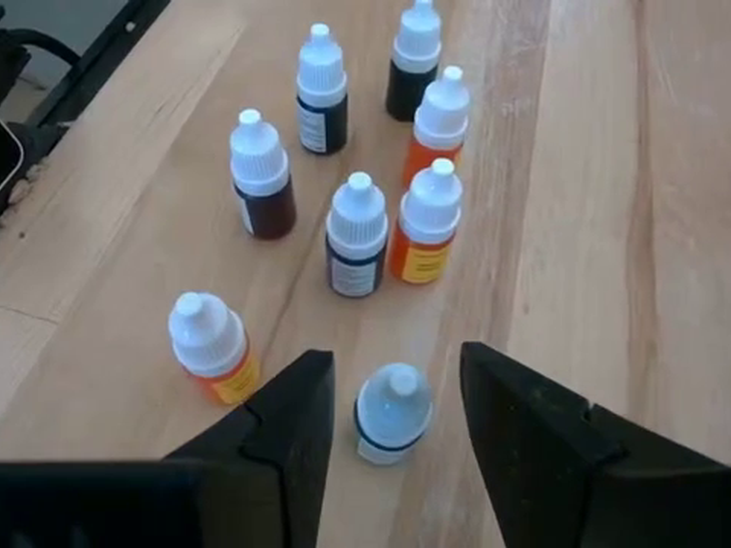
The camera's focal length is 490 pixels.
Tell me how wide the small white-capped bottle at (357, 223) is. Use millimetres. -> Probably around 17 mm.
how far away is the small white-capped bottle at (357, 223) from the camera in this shot
Use millimetres. -> It's about 133 mm away.
Seen from the camera, which is farther off, the white cap at (323, 78) or the tiny white-capped bottle at (212, 343)? -> The white cap is deeper.
Give the 3D distance separating the small white-capped bottle at (357, 223) and the tiny white-capped bottle at (212, 343). Use millimetres. -> 49 mm
